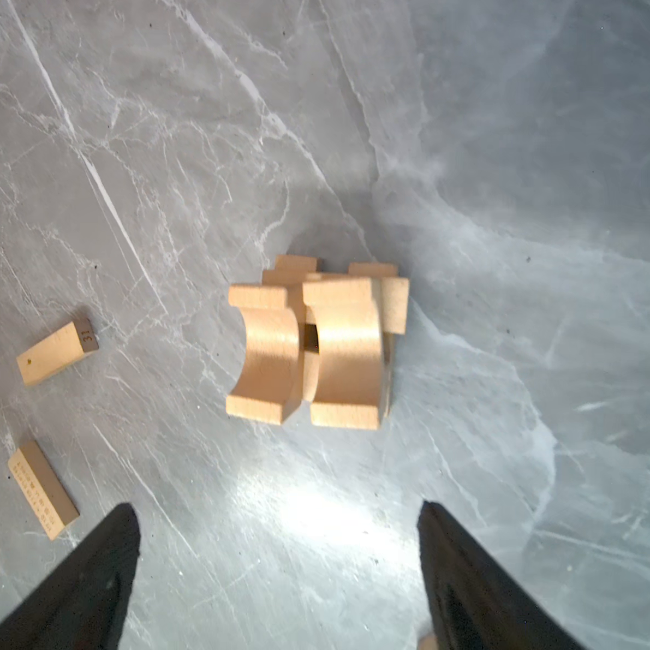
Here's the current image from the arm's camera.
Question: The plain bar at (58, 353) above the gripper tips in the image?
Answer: Yes.

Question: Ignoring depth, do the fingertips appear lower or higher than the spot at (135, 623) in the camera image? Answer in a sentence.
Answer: The fingertips are higher in the camera image.

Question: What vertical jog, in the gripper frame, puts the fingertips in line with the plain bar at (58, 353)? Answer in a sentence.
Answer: The gripper's vertical error to the plain bar at (58, 353), expressed in its own frame, is 6.6 cm down.

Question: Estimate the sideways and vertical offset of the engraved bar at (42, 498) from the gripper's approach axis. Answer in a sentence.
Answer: Aligning the claw with the engraved bar at (42, 498) in gripper coordinates takes 19.1 cm to the left and 17.7 cm down.

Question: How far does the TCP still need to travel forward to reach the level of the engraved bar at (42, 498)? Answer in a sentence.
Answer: Along the tool axis, the engraved bar at (42, 498) sits beyond the tool tip by 14.7 cm.

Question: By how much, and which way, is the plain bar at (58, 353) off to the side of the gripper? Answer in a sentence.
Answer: The left/right gap between the gripper fingers and the plain bar at (58, 353) measures 16.6 cm to the left.

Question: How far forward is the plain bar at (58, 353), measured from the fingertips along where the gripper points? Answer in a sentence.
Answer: Measured along the approach axis, the fingertips are short of the plain bar at (58, 353) by 18.0 cm.

